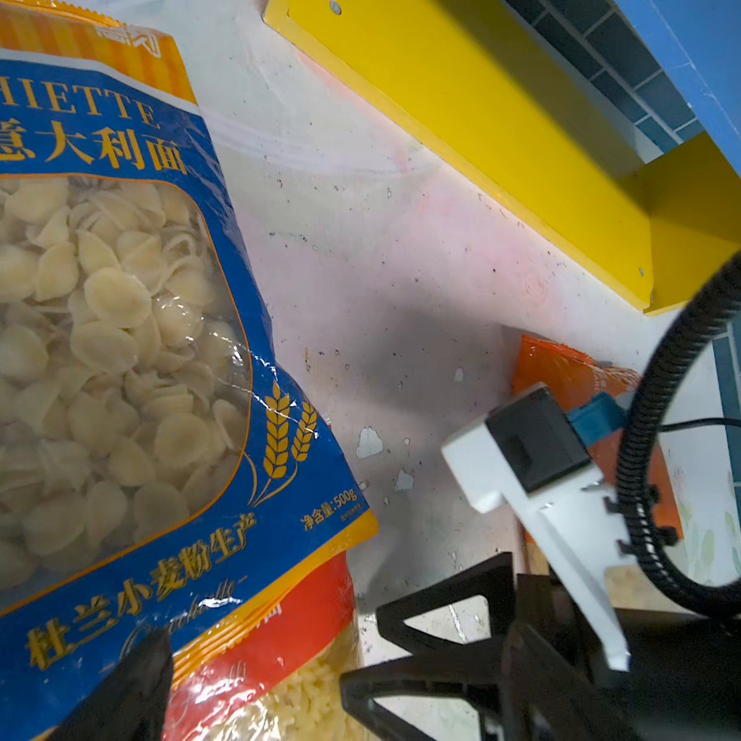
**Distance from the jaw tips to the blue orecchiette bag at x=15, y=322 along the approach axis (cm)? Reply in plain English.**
The approach-axis offset between the TCP and the blue orecchiette bag at x=15, y=322 is 7.4 centimeters.

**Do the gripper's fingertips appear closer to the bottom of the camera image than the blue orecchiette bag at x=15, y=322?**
Yes.

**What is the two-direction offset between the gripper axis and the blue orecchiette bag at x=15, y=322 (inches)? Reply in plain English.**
Aligning the claw with the blue orecchiette bag at x=15, y=322 in the tool frame takes 4.1 inches to the left and 1.9 inches up.

